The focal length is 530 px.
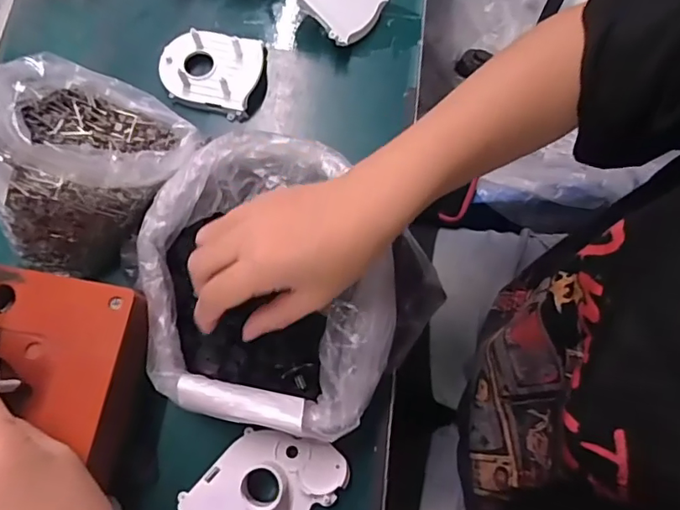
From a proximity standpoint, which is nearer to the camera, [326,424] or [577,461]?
[577,461]

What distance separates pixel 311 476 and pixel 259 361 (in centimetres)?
8.1

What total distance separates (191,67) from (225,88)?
4.7 centimetres

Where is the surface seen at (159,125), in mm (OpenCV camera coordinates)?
(-126, -91, 370)

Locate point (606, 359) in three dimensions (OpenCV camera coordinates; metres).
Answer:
(0.132, 0.052, 0.260)

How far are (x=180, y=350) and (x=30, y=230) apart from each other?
0.406 ft

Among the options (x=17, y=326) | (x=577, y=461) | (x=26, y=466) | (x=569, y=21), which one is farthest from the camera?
(x=569, y=21)

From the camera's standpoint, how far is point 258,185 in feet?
1.236

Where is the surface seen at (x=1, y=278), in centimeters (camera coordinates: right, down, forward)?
(-20.1, 1.4, 31.2)

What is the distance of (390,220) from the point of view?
30.4cm

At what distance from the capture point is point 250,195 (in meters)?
0.377

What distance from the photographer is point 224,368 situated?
1.140ft

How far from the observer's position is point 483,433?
0.419m

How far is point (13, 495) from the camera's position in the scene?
0.217m

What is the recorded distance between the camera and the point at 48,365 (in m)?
0.303

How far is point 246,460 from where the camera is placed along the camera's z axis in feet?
1.130

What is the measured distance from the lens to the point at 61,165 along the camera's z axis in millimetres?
308

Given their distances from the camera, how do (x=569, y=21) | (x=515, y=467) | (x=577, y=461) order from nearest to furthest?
1. (x=577, y=461)
2. (x=569, y=21)
3. (x=515, y=467)

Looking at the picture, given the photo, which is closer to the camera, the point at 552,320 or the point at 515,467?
the point at 552,320

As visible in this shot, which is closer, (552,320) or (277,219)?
(277,219)

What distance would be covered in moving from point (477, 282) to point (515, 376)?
0.466ft

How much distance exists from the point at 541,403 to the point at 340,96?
0.914 feet

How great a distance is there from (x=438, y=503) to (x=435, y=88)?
0.495 metres
